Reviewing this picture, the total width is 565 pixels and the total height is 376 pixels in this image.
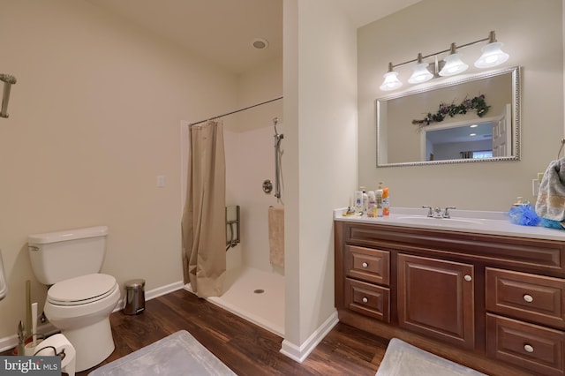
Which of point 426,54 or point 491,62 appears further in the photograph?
point 426,54

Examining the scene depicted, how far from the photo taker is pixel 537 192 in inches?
61.9

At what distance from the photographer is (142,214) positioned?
7.43 feet

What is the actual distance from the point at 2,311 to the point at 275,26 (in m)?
3.11

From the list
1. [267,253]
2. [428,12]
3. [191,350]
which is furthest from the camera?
[267,253]

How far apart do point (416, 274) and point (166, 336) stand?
182 cm

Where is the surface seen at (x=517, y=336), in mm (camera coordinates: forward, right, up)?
(1251, 1263, -798)

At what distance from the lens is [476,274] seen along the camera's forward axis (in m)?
1.37

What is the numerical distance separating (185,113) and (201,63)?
69 cm

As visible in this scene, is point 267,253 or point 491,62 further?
point 267,253

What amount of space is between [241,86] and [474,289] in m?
3.18

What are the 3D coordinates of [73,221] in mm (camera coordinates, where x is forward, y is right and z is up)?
(1849, -1656, -263)

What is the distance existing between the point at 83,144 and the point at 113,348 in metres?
1.55

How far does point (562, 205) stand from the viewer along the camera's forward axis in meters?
1.24

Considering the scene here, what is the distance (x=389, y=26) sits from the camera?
2.13 m

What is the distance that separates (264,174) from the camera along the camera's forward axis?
2.95 metres

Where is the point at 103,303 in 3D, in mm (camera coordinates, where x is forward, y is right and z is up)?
(1466, -1124, -725)

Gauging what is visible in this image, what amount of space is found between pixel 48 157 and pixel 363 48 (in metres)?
2.82

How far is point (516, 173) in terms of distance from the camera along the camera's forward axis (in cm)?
164

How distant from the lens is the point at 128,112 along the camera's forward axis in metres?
2.16

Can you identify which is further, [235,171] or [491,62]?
[235,171]

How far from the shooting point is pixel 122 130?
83.5 inches

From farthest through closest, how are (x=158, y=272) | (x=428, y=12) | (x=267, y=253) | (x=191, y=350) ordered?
(x=267, y=253) > (x=158, y=272) > (x=428, y=12) > (x=191, y=350)
